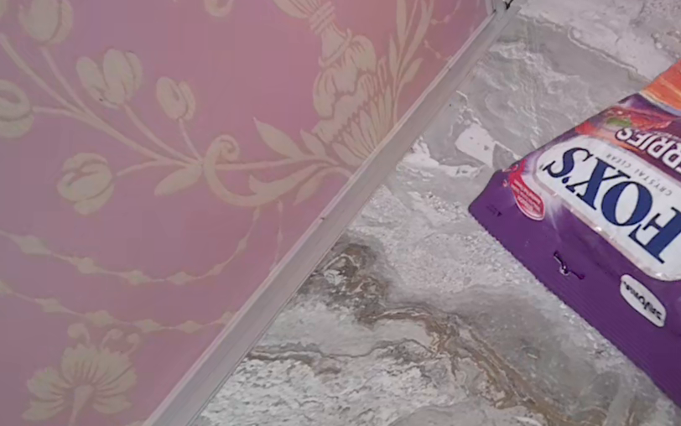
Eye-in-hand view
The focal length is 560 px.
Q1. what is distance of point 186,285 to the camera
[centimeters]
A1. 32.8 cm.

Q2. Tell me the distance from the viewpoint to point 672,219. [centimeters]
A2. 18.7 cm.

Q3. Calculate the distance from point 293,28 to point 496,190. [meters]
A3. 0.155 m.

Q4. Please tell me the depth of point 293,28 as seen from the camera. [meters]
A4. 0.350 m.

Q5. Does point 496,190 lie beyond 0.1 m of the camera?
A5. Yes.

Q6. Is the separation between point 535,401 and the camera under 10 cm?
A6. No.

